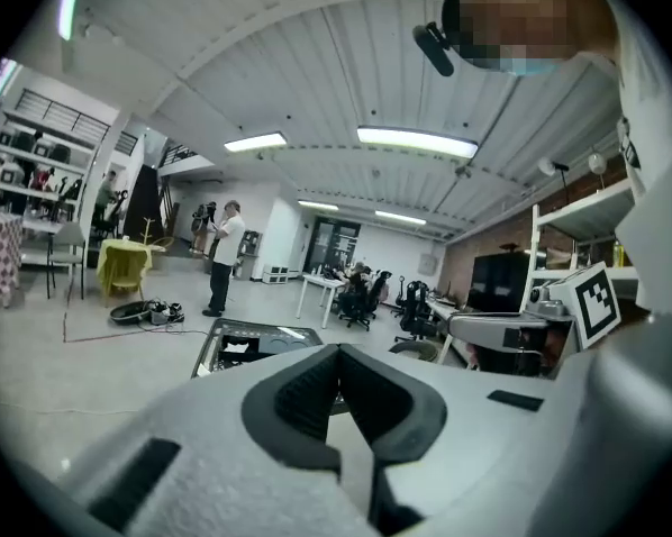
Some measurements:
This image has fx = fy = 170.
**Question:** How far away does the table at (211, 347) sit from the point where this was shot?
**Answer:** About 623 mm.

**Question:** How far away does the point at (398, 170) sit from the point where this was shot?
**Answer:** About 2579 mm.

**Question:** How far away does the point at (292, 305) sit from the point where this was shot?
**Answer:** About 3427 mm.

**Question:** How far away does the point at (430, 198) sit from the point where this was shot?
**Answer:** About 3167 mm.

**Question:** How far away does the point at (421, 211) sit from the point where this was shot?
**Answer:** About 3890 mm.

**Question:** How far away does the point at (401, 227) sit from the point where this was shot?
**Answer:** About 4850 mm.

